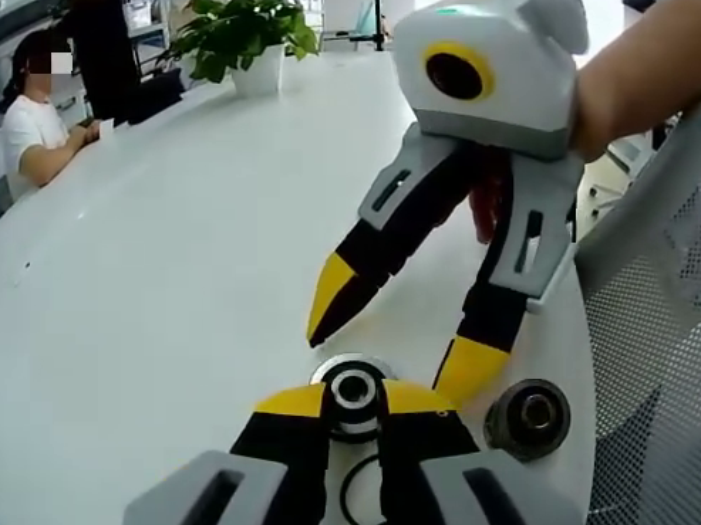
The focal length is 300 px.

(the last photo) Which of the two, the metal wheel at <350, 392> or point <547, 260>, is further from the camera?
The metal wheel at <350, 392>
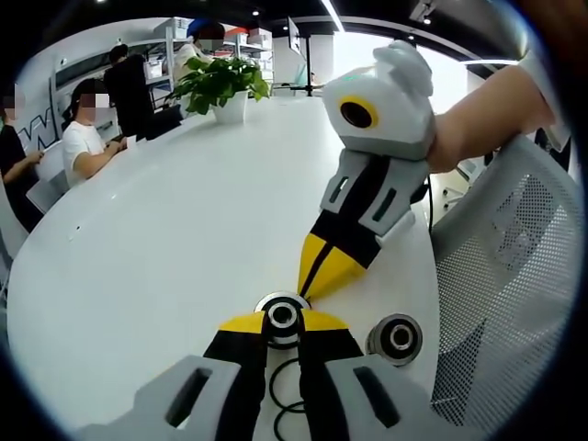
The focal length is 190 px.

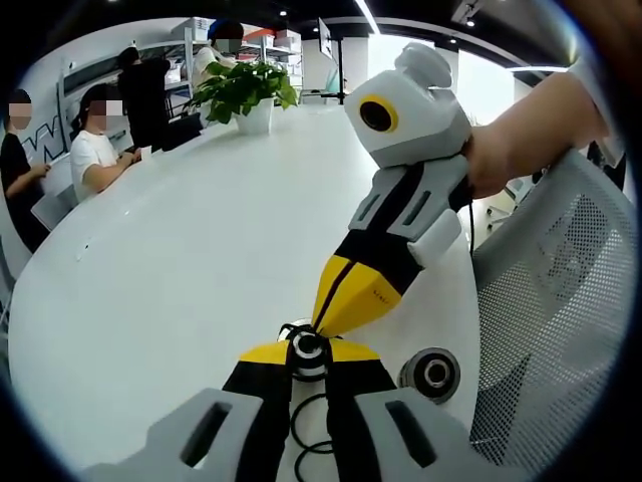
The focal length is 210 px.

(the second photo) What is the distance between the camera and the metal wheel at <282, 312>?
12.6 cm
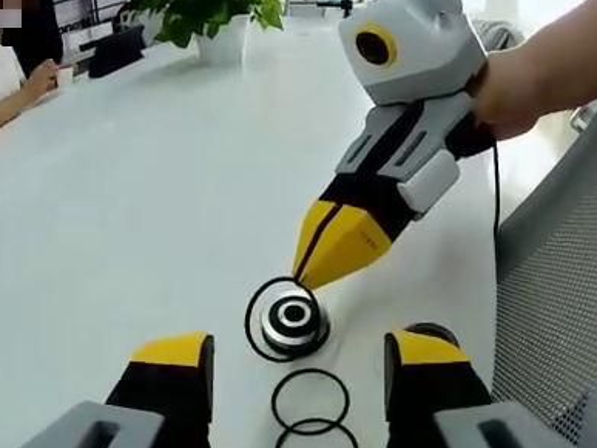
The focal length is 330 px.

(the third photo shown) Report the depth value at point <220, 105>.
54.6 cm
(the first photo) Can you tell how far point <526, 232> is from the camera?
10.8 cm
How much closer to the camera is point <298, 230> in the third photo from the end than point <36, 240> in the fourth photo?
6.0 cm
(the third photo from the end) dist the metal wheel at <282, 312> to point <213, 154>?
40.4 cm
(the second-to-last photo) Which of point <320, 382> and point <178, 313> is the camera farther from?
Point <178, 313>
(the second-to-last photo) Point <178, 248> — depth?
22.5 cm
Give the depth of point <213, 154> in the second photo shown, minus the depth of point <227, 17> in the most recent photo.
-22.0 cm
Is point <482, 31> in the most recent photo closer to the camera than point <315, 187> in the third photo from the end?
No
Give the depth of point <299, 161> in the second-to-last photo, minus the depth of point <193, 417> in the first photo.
28.0 cm
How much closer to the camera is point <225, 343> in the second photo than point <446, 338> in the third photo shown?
6.0 cm
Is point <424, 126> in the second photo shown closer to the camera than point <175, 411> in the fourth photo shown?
No
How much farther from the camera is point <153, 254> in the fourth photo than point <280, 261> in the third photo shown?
6.0 cm
